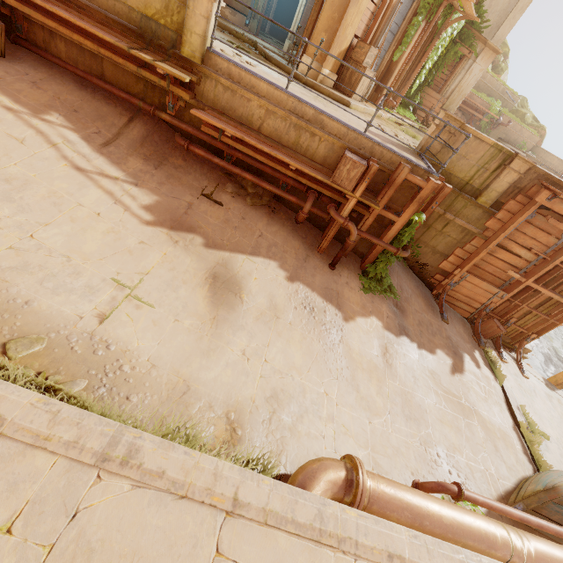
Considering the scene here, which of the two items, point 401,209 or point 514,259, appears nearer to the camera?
point 401,209

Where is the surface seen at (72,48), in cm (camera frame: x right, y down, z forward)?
(-476, -530, 641)

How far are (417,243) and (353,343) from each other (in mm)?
5219

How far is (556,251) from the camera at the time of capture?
8.98 m

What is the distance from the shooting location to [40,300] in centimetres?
379

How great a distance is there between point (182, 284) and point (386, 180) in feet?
17.7

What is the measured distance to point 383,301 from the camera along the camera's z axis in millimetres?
8188

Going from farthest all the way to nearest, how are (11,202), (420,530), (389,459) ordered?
(389,459) → (11,202) → (420,530)

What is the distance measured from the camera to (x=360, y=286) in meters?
7.95

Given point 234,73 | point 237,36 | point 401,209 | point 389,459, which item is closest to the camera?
point 389,459

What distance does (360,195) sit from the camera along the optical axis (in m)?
6.64

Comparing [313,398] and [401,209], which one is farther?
[401,209]

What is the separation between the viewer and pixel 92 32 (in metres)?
5.55

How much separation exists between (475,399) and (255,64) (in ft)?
34.7

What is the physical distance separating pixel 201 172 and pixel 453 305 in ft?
32.5

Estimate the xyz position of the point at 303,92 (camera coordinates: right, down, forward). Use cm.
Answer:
(57, -495, 739)

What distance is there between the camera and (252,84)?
630cm

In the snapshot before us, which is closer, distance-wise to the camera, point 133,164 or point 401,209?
point 133,164

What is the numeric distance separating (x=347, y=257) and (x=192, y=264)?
4.50 m

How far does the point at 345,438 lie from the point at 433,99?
772 inches

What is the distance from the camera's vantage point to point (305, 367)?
5578 mm

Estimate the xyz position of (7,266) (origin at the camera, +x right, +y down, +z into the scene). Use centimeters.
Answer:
(-375, -20, 385)

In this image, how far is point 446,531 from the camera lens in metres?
3.82
